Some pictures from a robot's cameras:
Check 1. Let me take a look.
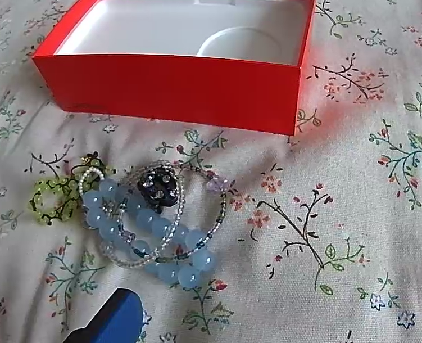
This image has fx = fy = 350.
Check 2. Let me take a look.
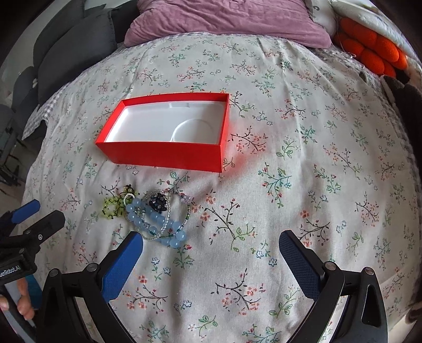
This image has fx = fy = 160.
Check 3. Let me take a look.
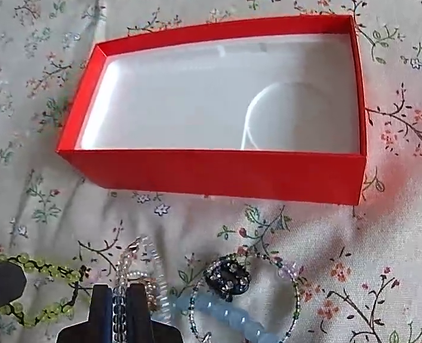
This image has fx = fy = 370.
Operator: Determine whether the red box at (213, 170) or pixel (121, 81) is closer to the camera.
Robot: the red box at (213, 170)
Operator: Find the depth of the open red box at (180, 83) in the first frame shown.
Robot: 19 centimeters
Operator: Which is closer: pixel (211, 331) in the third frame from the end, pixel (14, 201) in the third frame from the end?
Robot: pixel (211, 331) in the third frame from the end
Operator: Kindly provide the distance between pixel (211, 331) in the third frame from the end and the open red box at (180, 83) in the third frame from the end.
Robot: 13 centimeters
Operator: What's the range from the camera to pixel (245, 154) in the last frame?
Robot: 17 centimeters
